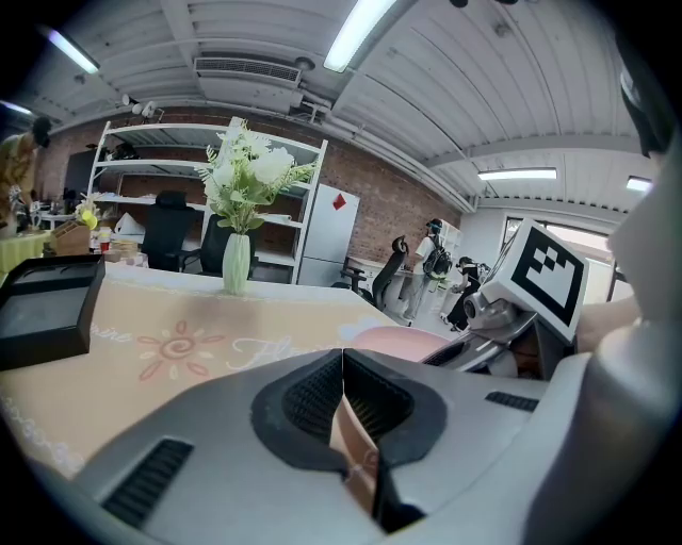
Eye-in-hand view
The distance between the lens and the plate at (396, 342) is 25.8 centimetres.
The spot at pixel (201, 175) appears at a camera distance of 15.0 centimetres.
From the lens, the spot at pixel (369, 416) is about 7.5 centimetres away.
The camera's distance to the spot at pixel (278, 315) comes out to 28.1 centimetres.
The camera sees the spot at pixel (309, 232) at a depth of 172.3 centimetres.
